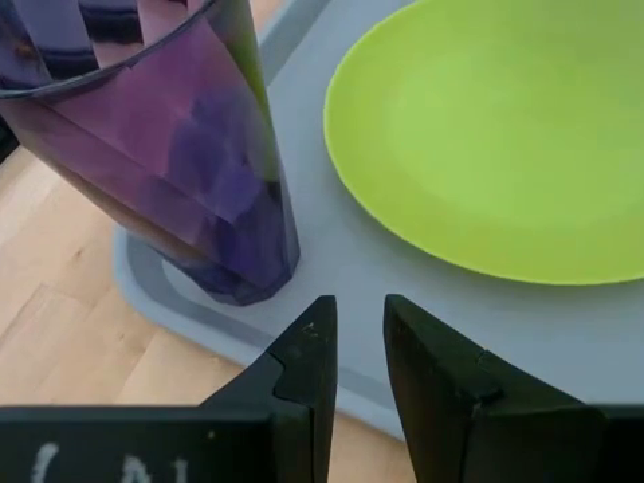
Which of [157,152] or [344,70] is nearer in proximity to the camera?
[157,152]

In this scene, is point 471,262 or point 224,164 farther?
point 471,262

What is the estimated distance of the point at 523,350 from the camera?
207mm

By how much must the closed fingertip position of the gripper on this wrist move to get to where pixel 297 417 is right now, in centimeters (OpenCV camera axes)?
(-1.3, 0.0, -6.0)

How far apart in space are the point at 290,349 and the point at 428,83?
0.862 ft

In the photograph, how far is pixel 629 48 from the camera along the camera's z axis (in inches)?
10.76

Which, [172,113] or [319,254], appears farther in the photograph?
[319,254]

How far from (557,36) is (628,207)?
0.14 m

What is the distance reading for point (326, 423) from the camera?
7.8 centimetres

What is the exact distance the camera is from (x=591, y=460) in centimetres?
3.7

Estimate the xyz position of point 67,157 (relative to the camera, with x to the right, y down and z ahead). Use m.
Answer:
(-0.071, -0.023, 0.120)

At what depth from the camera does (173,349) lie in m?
0.24

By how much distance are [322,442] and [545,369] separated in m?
0.17

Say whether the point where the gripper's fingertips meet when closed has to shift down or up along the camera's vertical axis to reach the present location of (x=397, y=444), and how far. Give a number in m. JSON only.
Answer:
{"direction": "down", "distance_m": 0.072}

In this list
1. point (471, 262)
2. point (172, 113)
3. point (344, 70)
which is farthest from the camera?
point (344, 70)

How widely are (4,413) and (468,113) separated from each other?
0.29m

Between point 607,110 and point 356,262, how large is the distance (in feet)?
0.58

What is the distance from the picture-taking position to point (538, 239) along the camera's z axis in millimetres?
221

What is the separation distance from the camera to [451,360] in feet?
0.23

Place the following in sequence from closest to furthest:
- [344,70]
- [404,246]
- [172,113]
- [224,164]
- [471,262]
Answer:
1. [172,113]
2. [224,164]
3. [471,262]
4. [404,246]
5. [344,70]

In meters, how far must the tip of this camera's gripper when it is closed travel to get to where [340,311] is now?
0.12

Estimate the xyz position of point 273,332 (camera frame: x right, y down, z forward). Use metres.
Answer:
(-0.026, 0.048, 0.232)

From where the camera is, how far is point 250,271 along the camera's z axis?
207 mm

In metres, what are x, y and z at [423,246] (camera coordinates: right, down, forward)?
(0.051, 0.002, 0.219)

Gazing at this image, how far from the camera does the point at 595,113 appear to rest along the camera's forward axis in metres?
0.26

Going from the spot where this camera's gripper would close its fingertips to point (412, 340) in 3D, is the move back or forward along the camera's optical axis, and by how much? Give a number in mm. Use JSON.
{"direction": "back", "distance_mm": 28}

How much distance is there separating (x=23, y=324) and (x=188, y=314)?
0.11 metres
